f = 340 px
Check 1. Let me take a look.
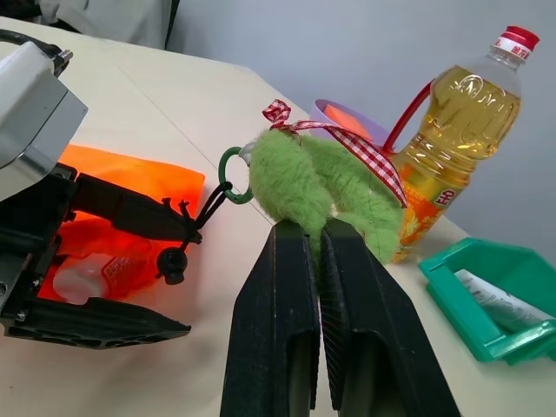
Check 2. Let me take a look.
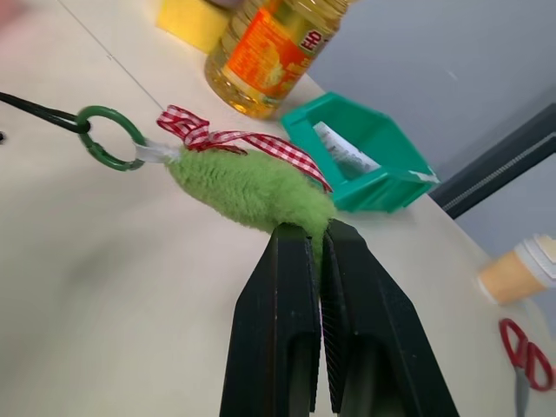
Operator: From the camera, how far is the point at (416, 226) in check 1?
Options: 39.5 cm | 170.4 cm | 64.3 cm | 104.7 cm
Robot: 39.5 cm
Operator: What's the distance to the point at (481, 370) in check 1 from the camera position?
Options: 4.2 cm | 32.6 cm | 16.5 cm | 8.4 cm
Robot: 32.6 cm
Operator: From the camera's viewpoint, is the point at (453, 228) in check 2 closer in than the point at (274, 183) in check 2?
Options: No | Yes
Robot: No
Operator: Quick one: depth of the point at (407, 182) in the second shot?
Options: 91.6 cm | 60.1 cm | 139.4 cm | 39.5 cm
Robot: 39.5 cm
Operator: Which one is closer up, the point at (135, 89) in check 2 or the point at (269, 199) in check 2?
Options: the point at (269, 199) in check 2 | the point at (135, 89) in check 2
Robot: the point at (269, 199) in check 2
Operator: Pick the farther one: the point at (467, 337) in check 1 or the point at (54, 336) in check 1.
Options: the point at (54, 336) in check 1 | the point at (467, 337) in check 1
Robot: the point at (467, 337) in check 1
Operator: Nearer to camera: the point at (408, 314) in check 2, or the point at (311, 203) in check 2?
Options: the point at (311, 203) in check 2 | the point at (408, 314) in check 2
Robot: the point at (408, 314) in check 2
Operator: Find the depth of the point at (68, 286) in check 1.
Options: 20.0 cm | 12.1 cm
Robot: 20.0 cm
